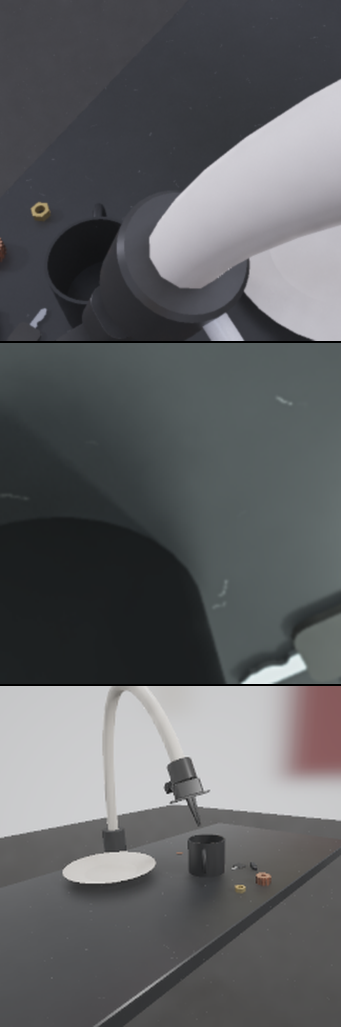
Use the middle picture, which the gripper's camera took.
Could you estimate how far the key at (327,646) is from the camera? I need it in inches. Approx. 11.0 inches
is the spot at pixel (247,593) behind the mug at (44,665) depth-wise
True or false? True
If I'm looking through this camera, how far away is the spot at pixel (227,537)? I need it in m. Approx. 0.249 metres
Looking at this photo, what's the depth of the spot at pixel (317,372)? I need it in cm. Approx. 22.1 centimetres
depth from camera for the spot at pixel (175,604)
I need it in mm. Approx. 229 millimetres
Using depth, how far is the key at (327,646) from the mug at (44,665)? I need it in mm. Approx. 114 millimetres
